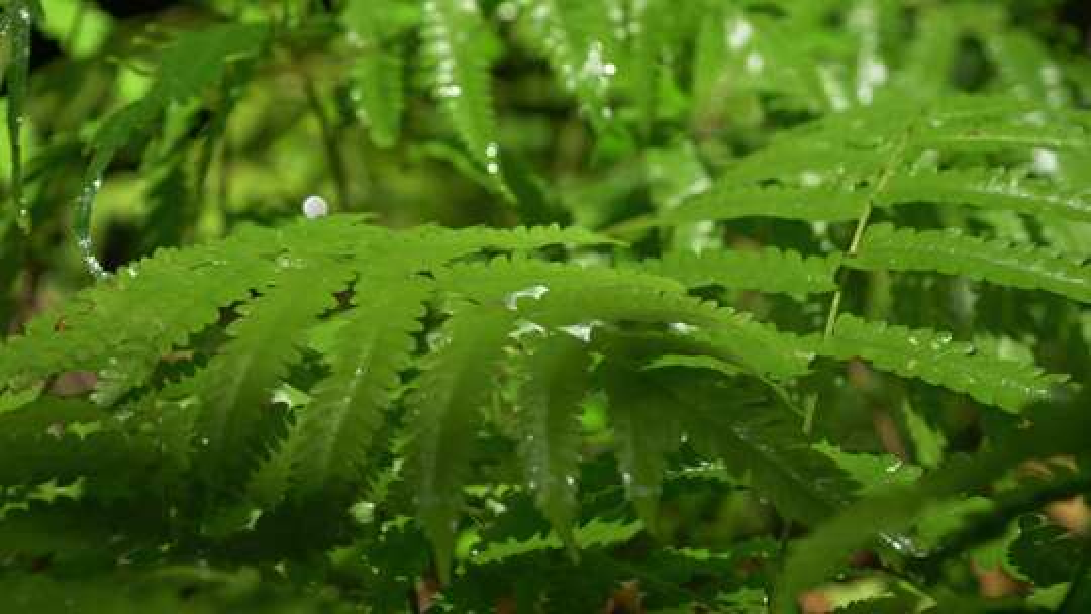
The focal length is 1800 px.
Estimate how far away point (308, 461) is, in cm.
39.0
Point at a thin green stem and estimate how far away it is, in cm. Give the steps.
Location: (853, 253)
Edges: (805, 431), (910, 124)
Apparent size = √((910 − 805)² + (431 − 124)²) = 324 px
True size ≈ 9.5 cm
Depth = focal length × true size ÷ apparent size = 1800 × 9.5 ÷ 324 = 52.8 cm
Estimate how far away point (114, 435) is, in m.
0.408
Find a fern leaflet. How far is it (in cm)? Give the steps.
Location: (453, 417)
Edges: (441, 574), (475, 308)
Apparent size = √((475 − 441)² + (574 − 308)²) = 268 px
True size ≈ 5.8 cm
Depth = focal length × true size ÷ apparent size = 1800 × 5.8 ÷ 268 = 39.0 cm
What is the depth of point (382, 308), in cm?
41.6
